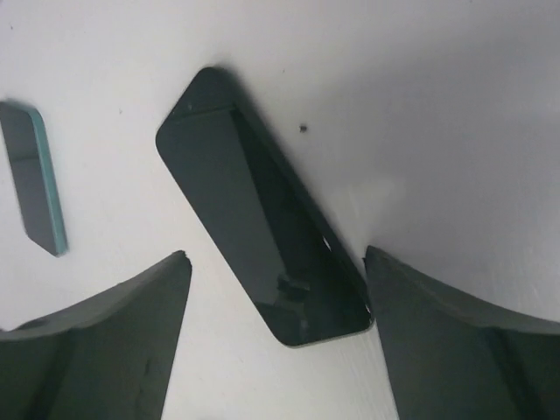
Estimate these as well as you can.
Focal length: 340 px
<question>In this wrist-cam shot, is the phone at pixel (22,122) on the left or the right side of the fingers? Return JSON.</question>
<answer>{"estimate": "left"}</answer>
<question>How far forward must the end effector still travel before its fingertips draw level with the phone at pixel (22,122)? Report lengths in meters. Return JSON.</question>
<answer>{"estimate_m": 0.170}</answer>
